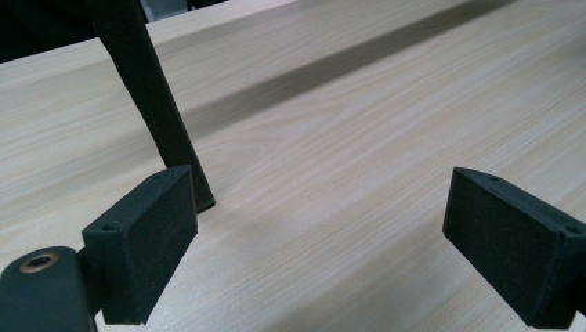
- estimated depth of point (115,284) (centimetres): 6.6
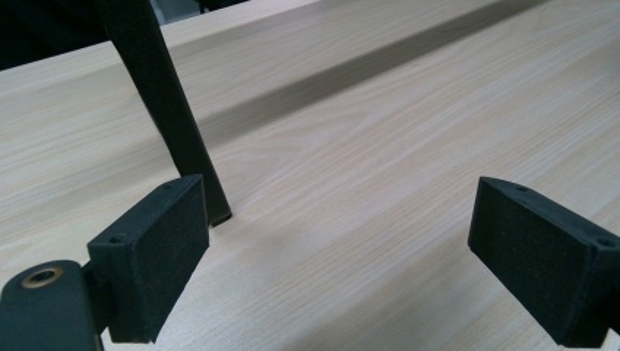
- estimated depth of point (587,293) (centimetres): 6.0
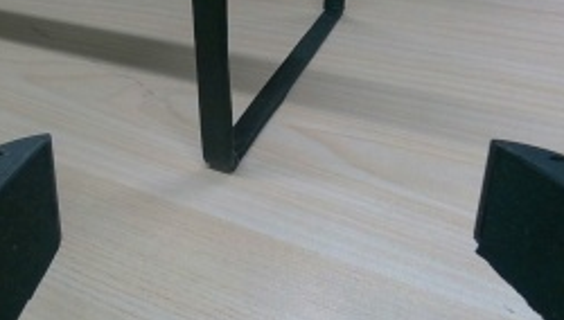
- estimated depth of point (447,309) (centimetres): 12.0
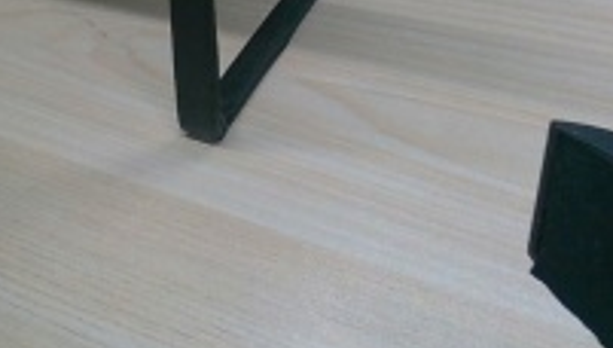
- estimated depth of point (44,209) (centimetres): 13.4
